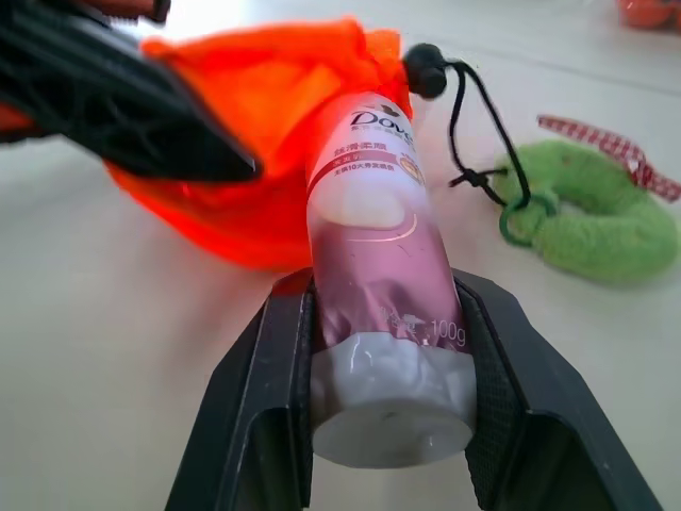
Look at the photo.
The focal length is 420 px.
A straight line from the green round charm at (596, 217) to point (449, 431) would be 0.144 metres long.
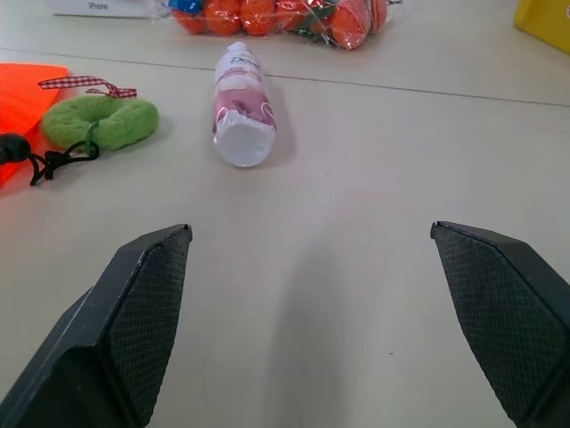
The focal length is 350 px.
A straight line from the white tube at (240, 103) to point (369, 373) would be 0.164 metres long.
